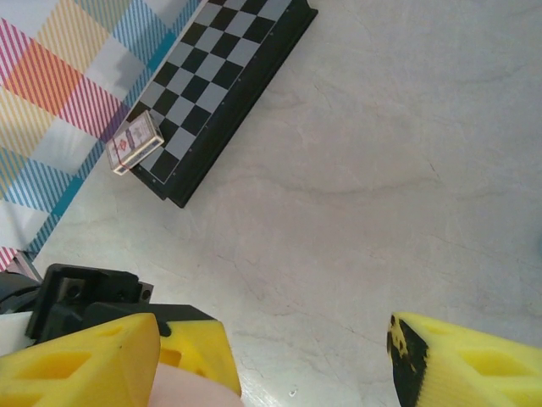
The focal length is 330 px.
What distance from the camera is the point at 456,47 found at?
1.269 ft

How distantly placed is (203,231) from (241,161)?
0.112 metres

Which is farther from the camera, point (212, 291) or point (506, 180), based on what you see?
point (212, 291)

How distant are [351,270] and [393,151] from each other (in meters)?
0.144

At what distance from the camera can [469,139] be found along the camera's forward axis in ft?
1.149

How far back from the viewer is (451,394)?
6.2cm

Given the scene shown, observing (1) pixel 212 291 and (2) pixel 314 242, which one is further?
(1) pixel 212 291

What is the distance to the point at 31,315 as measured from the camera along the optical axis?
15.3 cm

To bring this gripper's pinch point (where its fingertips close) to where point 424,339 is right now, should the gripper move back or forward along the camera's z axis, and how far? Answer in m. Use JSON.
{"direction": "back", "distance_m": 0.021}

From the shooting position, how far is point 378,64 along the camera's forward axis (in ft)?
1.391

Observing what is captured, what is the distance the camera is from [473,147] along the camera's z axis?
1.135ft

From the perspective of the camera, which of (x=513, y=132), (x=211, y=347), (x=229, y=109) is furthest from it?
(x=229, y=109)

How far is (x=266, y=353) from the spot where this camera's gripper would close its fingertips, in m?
0.312

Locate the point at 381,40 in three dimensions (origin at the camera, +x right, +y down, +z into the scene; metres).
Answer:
(0.150, -0.215, 0.433)

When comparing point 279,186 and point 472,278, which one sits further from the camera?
point 279,186

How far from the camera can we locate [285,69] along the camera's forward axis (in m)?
0.487

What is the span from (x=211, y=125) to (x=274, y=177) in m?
0.116

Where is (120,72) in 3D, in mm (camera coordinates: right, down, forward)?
(-281, -254, 635)

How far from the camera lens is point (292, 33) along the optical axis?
1.568 ft

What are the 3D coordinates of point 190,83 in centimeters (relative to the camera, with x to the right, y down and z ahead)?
(-11.6, -18.4, 50.5)

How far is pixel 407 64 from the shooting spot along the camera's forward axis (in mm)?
406

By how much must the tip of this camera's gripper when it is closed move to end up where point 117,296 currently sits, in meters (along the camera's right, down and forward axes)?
(-0.082, 0.014, 0.085)

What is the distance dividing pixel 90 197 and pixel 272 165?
0.358 m

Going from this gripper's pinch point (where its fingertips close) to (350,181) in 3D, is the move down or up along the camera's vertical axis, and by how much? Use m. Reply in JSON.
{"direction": "up", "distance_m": 0.062}

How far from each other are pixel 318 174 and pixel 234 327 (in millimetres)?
213

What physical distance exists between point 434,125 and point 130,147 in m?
0.406

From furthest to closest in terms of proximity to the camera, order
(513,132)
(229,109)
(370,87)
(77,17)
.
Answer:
(77,17) > (229,109) > (370,87) > (513,132)
